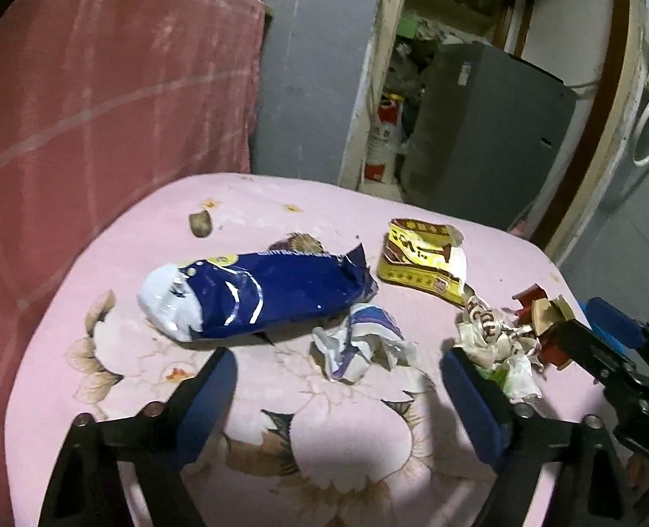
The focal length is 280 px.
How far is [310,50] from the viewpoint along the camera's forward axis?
45.6 centimetres

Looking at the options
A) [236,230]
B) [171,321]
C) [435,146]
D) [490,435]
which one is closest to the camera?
[490,435]

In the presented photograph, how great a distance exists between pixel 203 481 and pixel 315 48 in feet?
2.109

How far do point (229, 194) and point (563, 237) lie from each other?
95.5 cm

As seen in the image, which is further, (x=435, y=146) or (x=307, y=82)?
(x=435, y=146)

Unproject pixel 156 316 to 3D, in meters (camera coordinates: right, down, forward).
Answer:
(-0.079, 0.024, 0.115)

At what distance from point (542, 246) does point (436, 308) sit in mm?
890

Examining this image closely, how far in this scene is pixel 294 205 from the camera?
0.238 meters

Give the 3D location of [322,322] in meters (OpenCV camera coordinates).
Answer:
(-0.001, 0.032, 0.153)

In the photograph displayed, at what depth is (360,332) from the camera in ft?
0.393

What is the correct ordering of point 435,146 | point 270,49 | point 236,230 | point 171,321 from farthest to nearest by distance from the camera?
point 435,146
point 270,49
point 236,230
point 171,321

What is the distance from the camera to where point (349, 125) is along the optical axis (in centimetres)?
56.9

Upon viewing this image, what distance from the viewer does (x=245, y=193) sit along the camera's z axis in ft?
0.774

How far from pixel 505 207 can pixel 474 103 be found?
47.5cm

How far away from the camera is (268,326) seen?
0.412 feet

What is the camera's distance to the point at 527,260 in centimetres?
24.0

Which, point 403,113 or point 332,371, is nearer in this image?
point 332,371

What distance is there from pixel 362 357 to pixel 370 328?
0.014 m

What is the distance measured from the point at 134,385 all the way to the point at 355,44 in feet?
2.047

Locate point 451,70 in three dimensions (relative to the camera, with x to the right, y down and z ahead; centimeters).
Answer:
(50.3, -79.2, 86.6)

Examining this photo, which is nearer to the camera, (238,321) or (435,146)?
(238,321)

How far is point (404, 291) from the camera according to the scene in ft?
0.625

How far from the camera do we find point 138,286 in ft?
0.475
